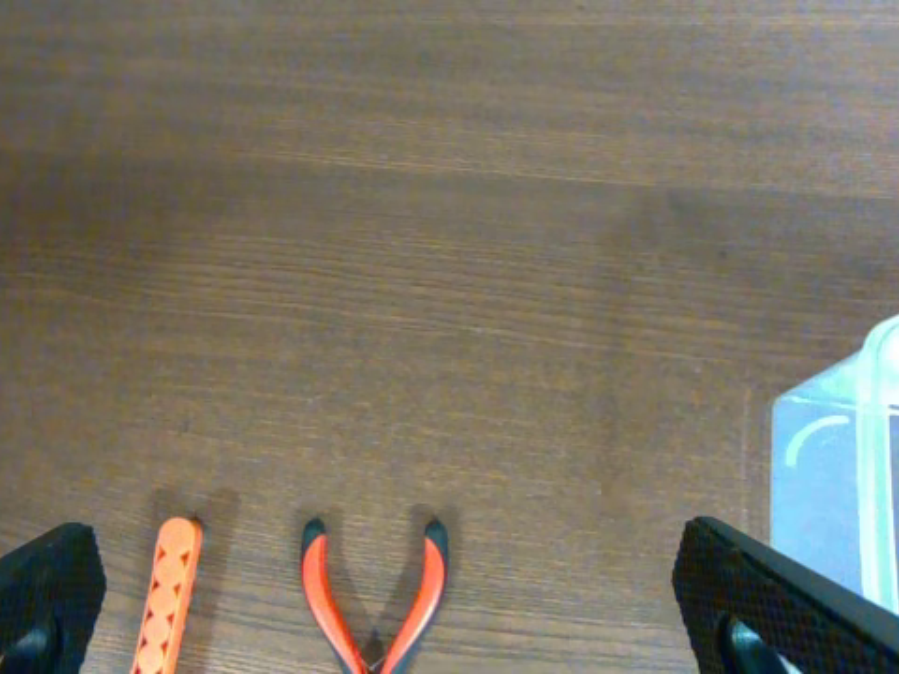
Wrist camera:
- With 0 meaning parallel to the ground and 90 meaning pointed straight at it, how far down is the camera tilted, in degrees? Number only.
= 72
